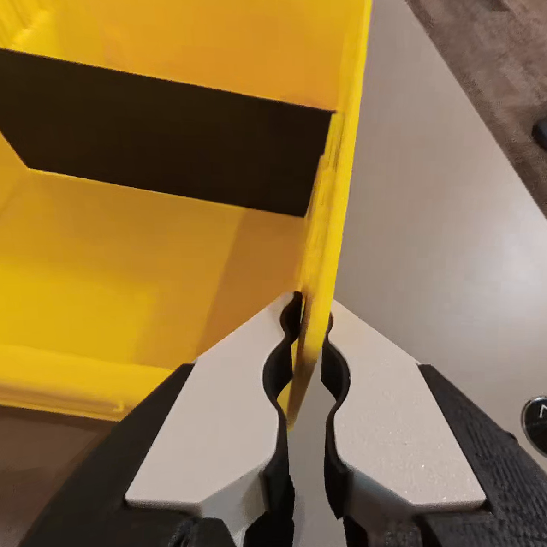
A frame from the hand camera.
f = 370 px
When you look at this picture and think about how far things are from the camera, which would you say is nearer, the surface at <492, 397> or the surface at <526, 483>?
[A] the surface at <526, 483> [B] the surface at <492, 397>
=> A
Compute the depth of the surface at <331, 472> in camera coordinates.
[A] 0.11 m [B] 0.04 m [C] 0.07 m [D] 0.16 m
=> C
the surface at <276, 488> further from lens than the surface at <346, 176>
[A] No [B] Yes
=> A
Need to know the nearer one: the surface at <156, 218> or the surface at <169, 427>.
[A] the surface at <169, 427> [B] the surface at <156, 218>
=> A
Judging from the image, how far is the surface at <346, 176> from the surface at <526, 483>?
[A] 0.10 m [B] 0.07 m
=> A
